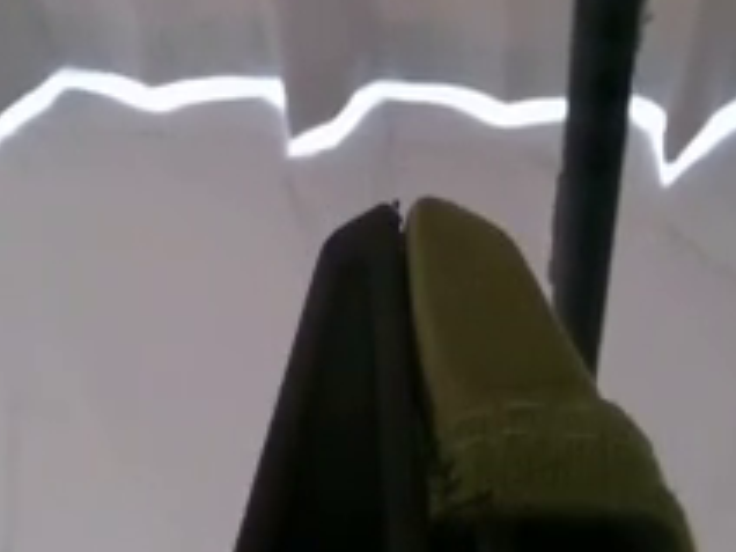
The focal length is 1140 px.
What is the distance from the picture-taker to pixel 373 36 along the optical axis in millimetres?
1285

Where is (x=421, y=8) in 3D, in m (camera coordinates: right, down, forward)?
(0.057, -0.294, 1.252)

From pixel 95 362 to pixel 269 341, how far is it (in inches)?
6.78

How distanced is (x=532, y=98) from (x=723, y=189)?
0.234 metres

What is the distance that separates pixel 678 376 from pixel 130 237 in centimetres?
57.7

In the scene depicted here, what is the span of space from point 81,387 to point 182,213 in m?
0.244

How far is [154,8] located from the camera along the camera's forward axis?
1.282 meters

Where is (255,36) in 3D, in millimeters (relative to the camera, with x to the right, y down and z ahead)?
(-131, -272, 1284)

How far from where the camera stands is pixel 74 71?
4.465 ft

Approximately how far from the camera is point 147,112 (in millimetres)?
1343

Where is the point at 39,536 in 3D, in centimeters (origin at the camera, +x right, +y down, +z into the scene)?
(-28.7, 22.7, 96.8)

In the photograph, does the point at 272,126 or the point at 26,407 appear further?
the point at 272,126

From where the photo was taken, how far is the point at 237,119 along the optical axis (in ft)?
4.351

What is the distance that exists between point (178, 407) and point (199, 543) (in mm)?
146

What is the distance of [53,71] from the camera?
1.358 meters

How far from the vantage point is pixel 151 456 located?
102.0 cm

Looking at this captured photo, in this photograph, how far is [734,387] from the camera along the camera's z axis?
3.454 feet

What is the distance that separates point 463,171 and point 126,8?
1.416ft

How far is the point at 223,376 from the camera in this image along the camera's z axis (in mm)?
1078
